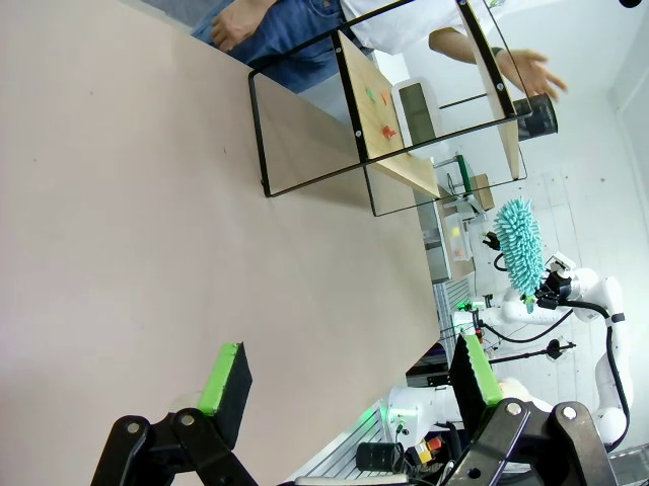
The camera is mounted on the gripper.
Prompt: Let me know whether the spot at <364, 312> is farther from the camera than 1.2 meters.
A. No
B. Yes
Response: A. No

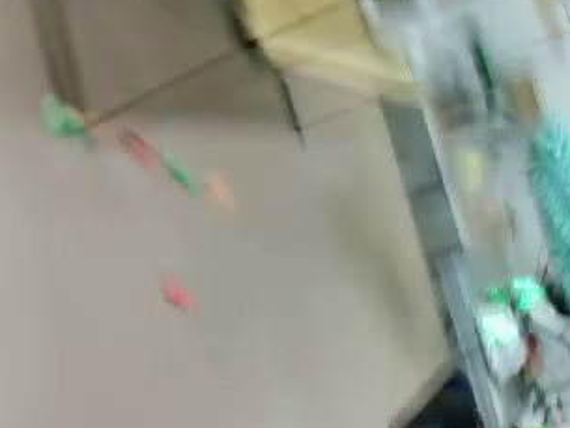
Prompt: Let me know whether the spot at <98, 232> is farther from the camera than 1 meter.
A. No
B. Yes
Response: A. No

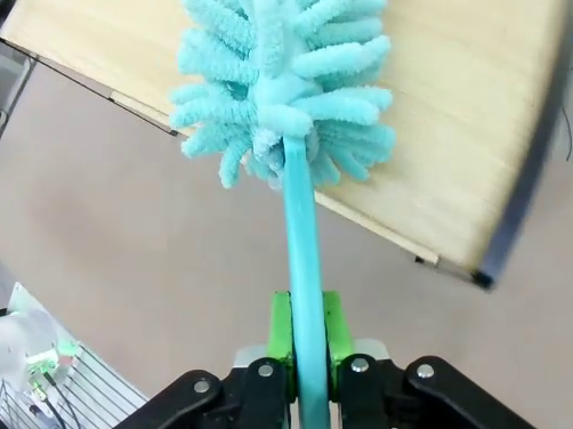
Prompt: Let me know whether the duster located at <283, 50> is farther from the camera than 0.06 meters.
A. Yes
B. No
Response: A. Yes

